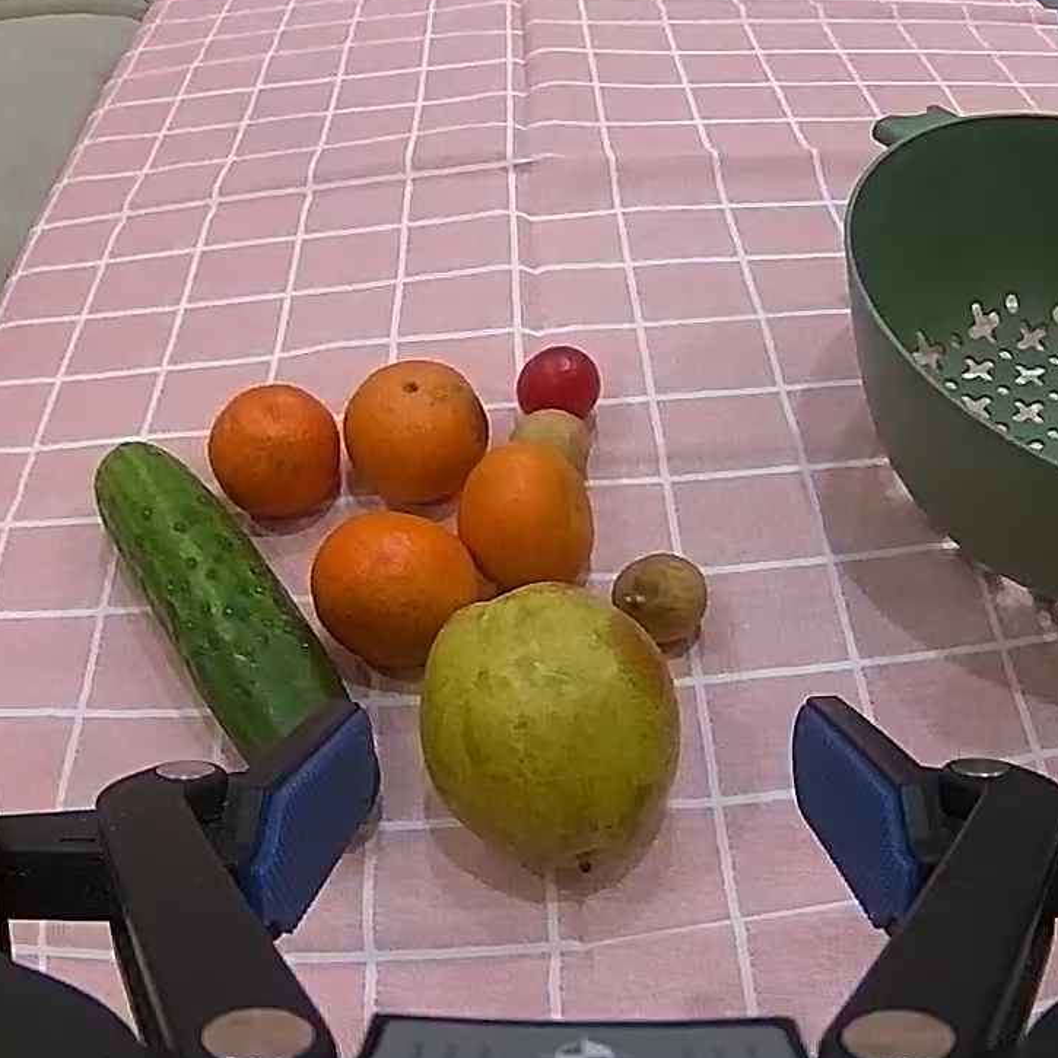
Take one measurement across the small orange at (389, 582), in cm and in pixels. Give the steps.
Real size ≈ 4.2 cm
Edges: (339, 643), (438, 524)
Size in pixels = √((438 − 339)² + (643 − 524)²) = 155 px
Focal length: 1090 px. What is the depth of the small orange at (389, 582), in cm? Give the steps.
Distance from the camera = focal length × real size ÷ size in pixels = 1090 × 4.2 ÷ 155 = 29.5 cm
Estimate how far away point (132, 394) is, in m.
0.390
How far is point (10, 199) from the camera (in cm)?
51.4
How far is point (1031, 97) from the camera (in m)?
0.527
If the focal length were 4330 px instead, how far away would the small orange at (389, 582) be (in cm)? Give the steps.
Distance from the camera = focal length × real size ÷ size in pixels = 4330 × 4.2 ÷ 155 = 117.3 cm
